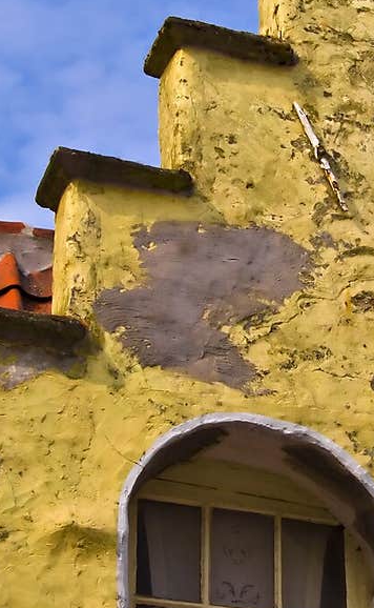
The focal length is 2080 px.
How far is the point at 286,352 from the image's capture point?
742cm

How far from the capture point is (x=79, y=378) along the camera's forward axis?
711 centimetres

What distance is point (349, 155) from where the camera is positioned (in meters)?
7.99

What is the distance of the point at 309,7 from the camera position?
8.31m

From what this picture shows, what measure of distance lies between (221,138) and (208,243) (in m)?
0.48

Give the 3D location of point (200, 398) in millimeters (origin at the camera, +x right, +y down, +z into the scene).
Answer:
(46, 326, 7203)

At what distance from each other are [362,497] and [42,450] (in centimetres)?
117

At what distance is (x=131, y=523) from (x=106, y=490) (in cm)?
37

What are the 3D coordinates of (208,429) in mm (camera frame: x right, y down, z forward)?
(74, 434, 7181)

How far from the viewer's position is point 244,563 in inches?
290

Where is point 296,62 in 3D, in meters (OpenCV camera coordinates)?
(0.43, -0.94, 8.15)

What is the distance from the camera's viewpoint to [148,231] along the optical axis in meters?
7.54

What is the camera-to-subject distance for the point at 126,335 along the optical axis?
7264 millimetres

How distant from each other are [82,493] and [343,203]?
1.67 meters

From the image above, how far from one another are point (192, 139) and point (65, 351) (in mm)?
1107

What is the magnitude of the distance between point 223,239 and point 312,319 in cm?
44

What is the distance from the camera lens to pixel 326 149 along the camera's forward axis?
7.97m

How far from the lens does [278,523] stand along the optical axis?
7447 millimetres
